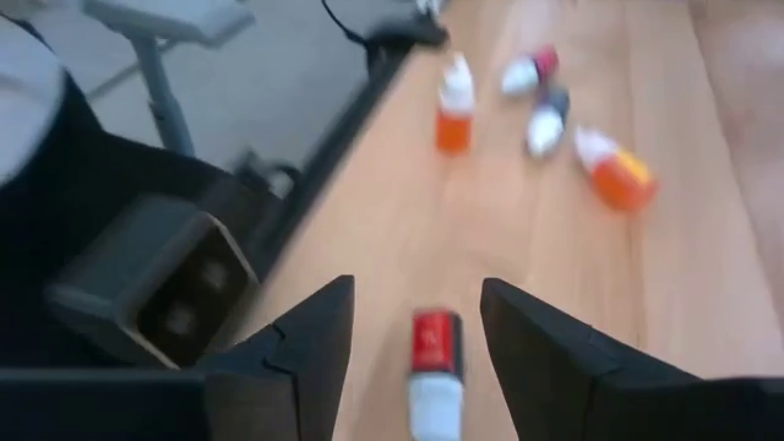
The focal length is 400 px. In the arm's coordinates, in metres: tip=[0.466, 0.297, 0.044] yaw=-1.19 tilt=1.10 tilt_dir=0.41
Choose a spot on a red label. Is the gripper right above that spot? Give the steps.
Red label: at (431, 357)
Going straight down, the gripper lands at: (425, 343)
Offset right in the image ≈ 0.001 m
Offset up in the image ≈ -0.005 m
Image right, in the arm's axes = (cos(yaw), sin(yaw)) = (cos(-1.19), sin(-1.19)) = (0.372, -0.928)
Image up, in the arm's axes = (-sin(yaw), cos(yaw)) = (0.928, 0.372)
Move = offset right * image right + offset up * image up = 0.001 * (0.372, -0.928) + (-0.005) * (0.928, 0.372) = (-0.004, -0.003) m
New position = tip + move = (0.466, 0.297) + (-0.004, -0.003) = (0.462, 0.294) m
Distance to move = sqrt((-0.004)^2 + (-0.003)^2) = 0.005 m
Lined up (within 0.02 m)? 0.005 < 0.02, so yes
